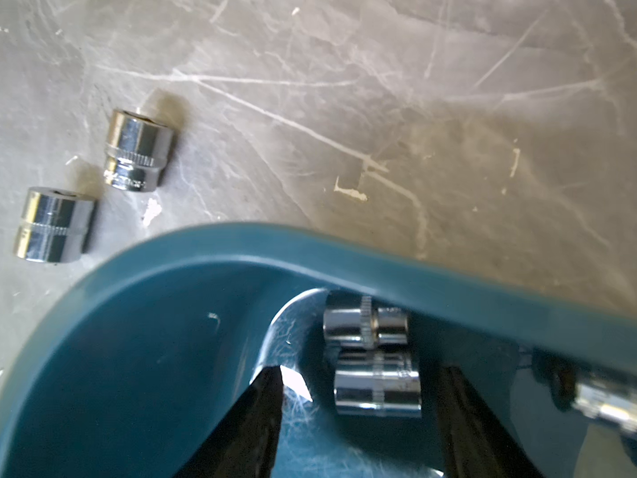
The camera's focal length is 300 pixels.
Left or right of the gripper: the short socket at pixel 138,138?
left
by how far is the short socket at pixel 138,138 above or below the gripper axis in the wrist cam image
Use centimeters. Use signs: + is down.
-6.1
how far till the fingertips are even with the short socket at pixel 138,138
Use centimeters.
4.5
